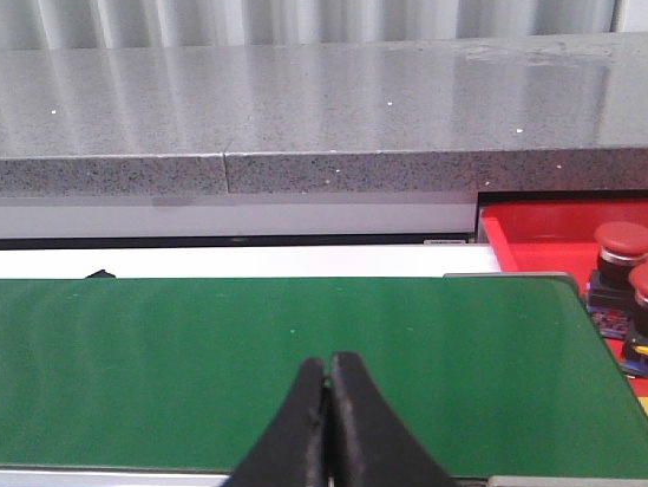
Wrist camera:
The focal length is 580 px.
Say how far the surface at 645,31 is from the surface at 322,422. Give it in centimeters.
Just about 113.0 cm.
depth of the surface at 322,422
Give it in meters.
Depth: 0.088 m.
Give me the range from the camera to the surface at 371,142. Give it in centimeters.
Somewhere near 51.3 cm.
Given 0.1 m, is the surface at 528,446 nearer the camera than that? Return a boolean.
false
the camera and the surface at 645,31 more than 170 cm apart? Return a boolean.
false
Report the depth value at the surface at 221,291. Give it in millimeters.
Maybe 353 mm.
